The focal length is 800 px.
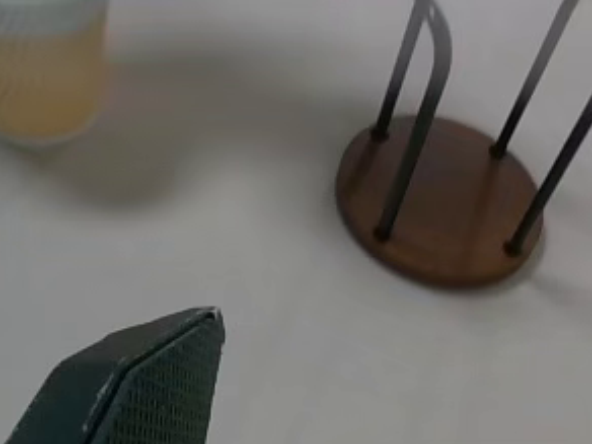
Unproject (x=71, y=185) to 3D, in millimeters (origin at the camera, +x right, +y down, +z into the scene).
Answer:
(-96, -15, 367)

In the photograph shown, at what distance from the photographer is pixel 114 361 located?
0.079m

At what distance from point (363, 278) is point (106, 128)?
0.138m

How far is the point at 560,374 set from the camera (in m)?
0.347

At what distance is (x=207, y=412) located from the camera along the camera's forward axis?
0.100 m

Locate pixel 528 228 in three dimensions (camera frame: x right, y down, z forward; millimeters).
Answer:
(110, 3, 369)

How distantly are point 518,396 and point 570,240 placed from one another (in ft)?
0.327

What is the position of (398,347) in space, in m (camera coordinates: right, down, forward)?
(0.044, 0.054, 0.343)

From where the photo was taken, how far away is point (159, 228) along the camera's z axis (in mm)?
360

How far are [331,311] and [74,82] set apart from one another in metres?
0.142

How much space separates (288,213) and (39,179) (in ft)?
0.353

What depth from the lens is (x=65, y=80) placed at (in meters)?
0.345

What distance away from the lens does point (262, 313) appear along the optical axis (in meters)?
0.342

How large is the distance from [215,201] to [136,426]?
299 millimetres

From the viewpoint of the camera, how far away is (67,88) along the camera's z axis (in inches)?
13.76

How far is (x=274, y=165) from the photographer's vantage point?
0.393m

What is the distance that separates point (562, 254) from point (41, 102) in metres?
0.249

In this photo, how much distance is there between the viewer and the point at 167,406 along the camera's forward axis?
8.5 cm
